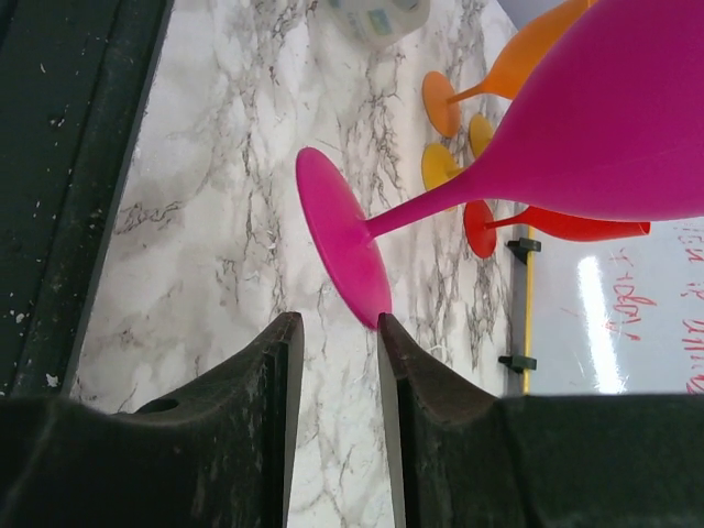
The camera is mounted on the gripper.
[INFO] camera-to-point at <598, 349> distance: 20.0 inches.
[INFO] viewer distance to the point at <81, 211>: 8.5 inches.
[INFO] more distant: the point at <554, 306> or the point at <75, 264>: The point at <554, 306>.
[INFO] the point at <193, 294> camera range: 9.9 inches.
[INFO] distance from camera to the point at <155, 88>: 9.8 inches.
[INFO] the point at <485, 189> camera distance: 5.8 inches.
